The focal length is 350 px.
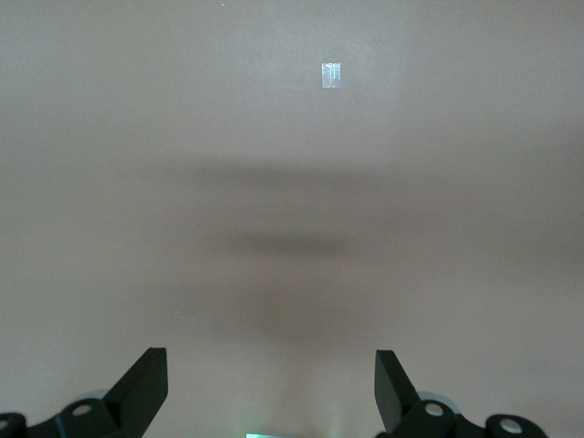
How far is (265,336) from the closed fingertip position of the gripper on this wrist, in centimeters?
42.9

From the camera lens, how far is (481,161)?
1.589 feet

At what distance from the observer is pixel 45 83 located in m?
0.474

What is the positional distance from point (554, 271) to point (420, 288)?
0.199 m

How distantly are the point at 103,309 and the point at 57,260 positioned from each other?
0.105 m

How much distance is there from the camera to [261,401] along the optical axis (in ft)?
1.996

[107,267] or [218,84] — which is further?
[107,267]

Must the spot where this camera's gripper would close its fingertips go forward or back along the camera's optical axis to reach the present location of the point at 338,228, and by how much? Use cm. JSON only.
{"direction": "forward", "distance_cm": 35.6}

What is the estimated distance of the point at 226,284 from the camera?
21.67 inches

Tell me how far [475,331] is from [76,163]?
0.656 meters

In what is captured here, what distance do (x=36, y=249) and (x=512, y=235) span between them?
719mm

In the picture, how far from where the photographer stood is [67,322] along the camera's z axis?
0.579m

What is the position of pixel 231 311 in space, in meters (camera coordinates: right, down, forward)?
(-0.101, 0.141, 0.564)

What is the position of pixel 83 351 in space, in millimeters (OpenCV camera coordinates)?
(-359, 219, 595)

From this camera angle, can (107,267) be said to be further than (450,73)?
Yes

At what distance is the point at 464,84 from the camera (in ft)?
1.495

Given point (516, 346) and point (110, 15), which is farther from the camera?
point (516, 346)

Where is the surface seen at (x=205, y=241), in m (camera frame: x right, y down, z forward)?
(-0.134, 0.028, 0.532)

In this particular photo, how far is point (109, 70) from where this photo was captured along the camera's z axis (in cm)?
46.6

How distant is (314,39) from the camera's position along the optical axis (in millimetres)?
450

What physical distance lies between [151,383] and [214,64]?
1.391ft

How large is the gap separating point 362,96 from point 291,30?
0.404 ft

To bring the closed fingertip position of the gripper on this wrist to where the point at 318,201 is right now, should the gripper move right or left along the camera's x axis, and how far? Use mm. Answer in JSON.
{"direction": "right", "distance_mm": 44}

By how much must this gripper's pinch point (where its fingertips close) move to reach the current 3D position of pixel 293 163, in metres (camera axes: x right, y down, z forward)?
(0.008, -0.145, 0.331)

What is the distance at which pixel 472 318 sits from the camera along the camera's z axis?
55.2cm
